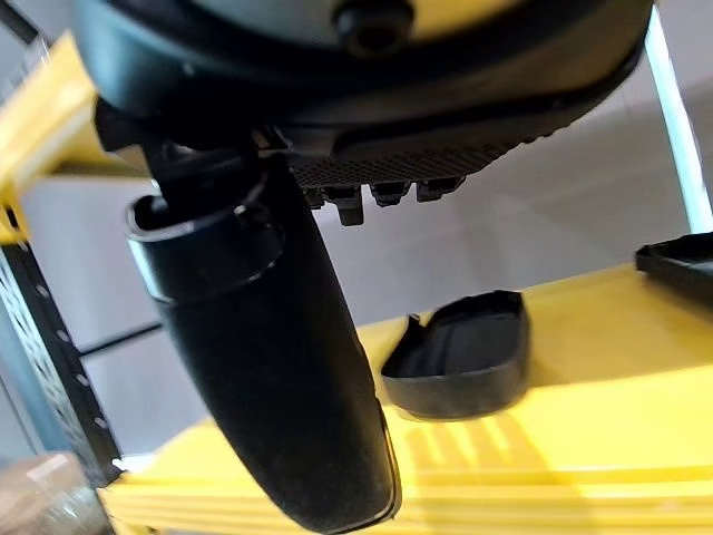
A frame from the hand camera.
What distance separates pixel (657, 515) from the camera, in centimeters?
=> 15.4 cm
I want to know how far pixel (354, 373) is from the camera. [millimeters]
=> 69 mm
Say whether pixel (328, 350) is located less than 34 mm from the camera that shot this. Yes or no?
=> no
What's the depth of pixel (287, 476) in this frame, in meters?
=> 0.070 m
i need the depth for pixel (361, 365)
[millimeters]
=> 72 mm
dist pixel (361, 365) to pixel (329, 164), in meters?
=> 0.043 m
